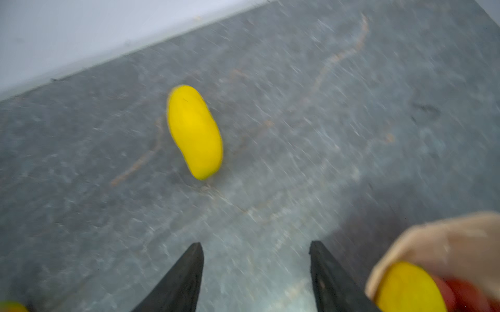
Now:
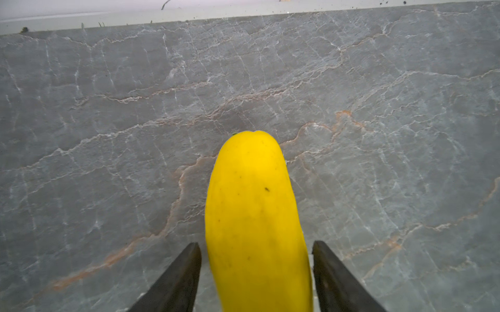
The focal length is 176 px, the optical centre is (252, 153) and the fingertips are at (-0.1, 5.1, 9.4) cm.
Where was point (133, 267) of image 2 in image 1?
[145, 166]
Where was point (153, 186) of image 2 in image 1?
[145, 130]
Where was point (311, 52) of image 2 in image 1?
[212, 45]
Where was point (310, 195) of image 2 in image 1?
[223, 112]
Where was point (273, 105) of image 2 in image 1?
[198, 78]
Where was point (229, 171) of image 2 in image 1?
[172, 101]
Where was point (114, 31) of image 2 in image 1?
[105, 65]
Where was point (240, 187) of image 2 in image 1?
[176, 104]
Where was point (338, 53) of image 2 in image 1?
[227, 41]
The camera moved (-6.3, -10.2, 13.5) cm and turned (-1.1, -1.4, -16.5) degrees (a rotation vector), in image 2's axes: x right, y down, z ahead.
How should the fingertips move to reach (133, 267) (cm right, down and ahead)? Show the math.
Match in image 1: (145, 166)
Lens distortion: small
Corrected for the turn = (145, 166) rotated by (1.1, 1.4, 16.5) degrees = (152, 133)
Shift in y = 133 - 267 = -134 px
Pixels from centre = 133 - 153 = -20 px
Depth = (focal length * move down - pixels from centre * move ahead) / shift = (176 * (-10.2) - (-20) * 13.5) / (-134) = (-1795.2 - (-270)) / (-134) = -1525.2 / (-134) = 11.4 cm
Right of the camera ~ -7.7 cm
Down from the camera ~ 6.9 cm
From the fingertips = (right, down, depth) - fingertips = (-7.7, 6.9, 11.4) - (-0.1, 5.1, 9.4) = (-7.6, 1.8, 2.0) cm
Would the fingertips close on that exact spot? no
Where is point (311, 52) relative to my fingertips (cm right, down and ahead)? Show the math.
Match in image 1: (212, 45)
Lens distortion: small
Corrected for the turn = (212, 45) rotated by (1.1, 1.4, 16.5) degrees = (249, 34)
Shift in x = 249 - 311 = -62 px
Pixels from centre = 249 - 252 = -3 px
Depth = (focal length * move right - pixels from centre * move ahead) / shift = (176 * (-6.3) - (-3) * 13.5) / (-62) = (-1108.8 - (-40.5)) / (-62) = -1068.3 / (-62) = 17.2 cm
Right of the camera ~ 5.8 cm
Down from the camera ~ -9.2 cm
From the fingertips = (right, down, depth) - fingertips = (5.8, -9.2, 17.2) - (-0.1, 5.1, 9.4) = (5.9, -14.3, 7.8) cm
Would the fingertips close on that exact spot? no
